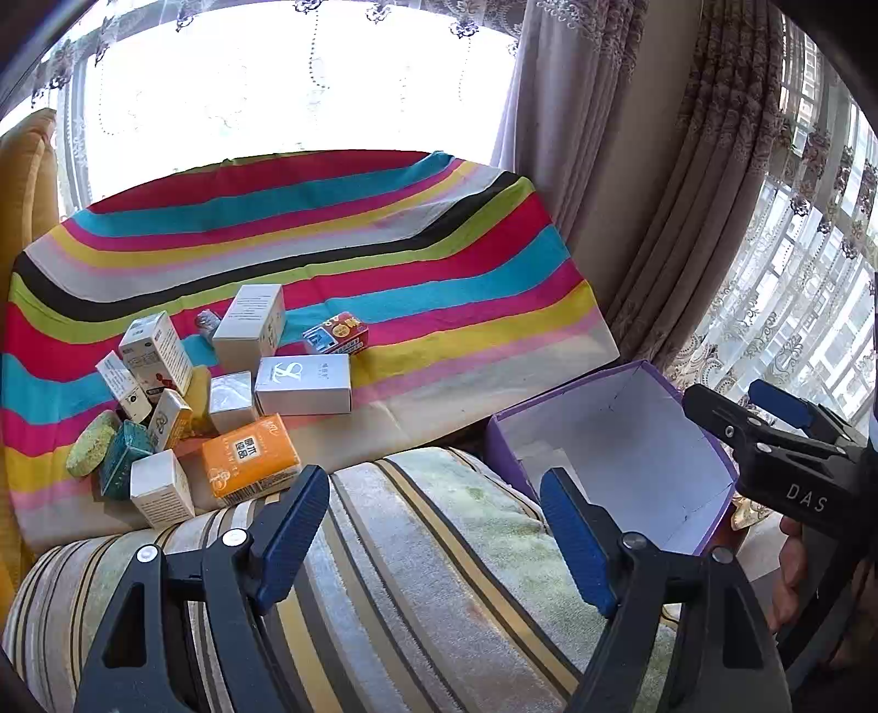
- Edge to edge, how wide is the white box at pixel (312, 382)? A rough figure will do. Tell me briefly.
- The white box at pixel (312, 382): about 5 centimeters.
- What distance separates the striped cloth at pixel (443, 251) from the camera? A rough figure will do. Answer in a sentence.
- It's about 55 centimeters away.
- Looking at this photo, what's the depth of the white box at pixel (312, 382)? A rough figure will do. Answer in a sentence.
- The depth is 27 centimeters.
